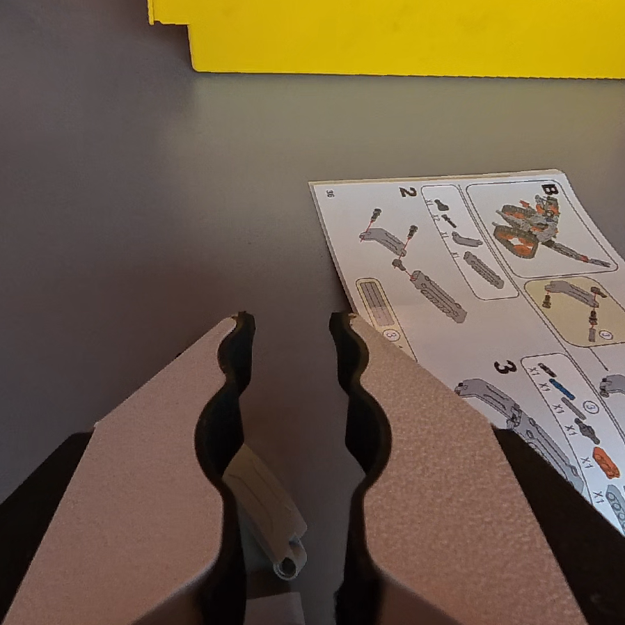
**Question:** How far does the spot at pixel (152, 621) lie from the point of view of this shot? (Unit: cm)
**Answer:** From where the picture was taken, the spot at pixel (152, 621) is about 6.2 centimeters away.

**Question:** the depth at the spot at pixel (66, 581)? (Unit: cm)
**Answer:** The distance from the camera to the spot at pixel (66, 581) is 6.6 centimeters.

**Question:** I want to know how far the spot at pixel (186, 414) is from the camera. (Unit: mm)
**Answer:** Measured from the camera, the spot at pixel (186, 414) is 97 millimeters away.

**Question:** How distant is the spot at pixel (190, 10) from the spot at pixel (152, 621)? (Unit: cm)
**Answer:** The segment joining the spot at pixel (152, 621) and the spot at pixel (190, 10) has a length of 26.6 centimeters.

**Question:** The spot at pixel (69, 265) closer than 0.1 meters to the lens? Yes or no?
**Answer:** No.

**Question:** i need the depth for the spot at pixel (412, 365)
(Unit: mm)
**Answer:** In this image, the depth of the spot at pixel (412, 365) is roughly 112 millimeters.

